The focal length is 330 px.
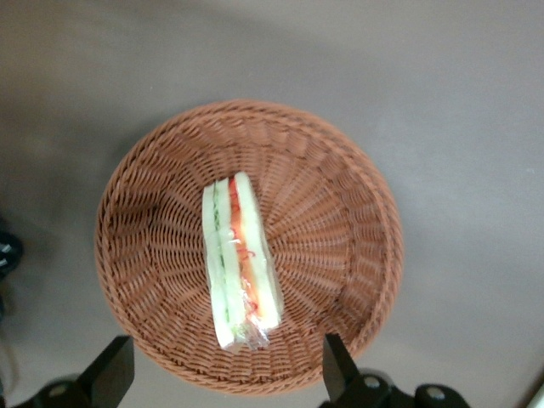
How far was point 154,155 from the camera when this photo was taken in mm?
306

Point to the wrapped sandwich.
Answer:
(240, 264)

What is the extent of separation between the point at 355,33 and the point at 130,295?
0.349 m

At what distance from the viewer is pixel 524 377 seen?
1.250 ft

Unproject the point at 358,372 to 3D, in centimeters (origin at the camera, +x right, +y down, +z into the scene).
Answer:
(2.8, 5.4, 10.7)

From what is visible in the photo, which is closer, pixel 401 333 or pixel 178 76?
pixel 178 76

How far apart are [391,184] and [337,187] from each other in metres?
0.063

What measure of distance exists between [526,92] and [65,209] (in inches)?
19.69

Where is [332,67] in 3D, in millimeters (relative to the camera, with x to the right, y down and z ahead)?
(59, -141, 330)

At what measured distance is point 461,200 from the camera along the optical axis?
348 millimetres

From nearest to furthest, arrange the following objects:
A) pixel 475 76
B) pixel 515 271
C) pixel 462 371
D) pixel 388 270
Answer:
pixel 388 270 < pixel 475 76 < pixel 515 271 < pixel 462 371

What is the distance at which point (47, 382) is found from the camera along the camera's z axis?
40.7cm

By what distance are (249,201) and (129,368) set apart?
0.182m

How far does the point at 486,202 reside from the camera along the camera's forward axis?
34.7cm

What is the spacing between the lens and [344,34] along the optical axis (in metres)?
0.324

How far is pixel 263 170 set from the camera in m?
0.336

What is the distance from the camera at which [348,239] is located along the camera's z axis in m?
0.348

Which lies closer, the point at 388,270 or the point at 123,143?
the point at 388,270
